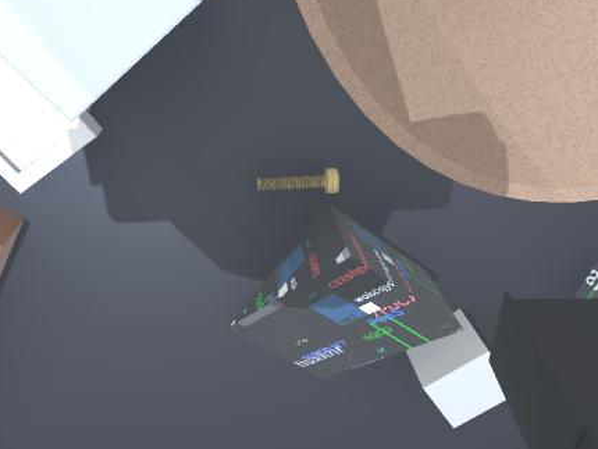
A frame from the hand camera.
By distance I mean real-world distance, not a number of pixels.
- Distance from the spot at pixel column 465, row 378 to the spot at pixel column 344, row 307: 0.069 m
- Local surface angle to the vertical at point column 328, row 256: 0°
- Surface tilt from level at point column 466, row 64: 44°
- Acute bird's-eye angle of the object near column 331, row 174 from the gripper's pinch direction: 0°
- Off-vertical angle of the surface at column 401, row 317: 58°
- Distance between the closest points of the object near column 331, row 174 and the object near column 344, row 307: 0.007 m
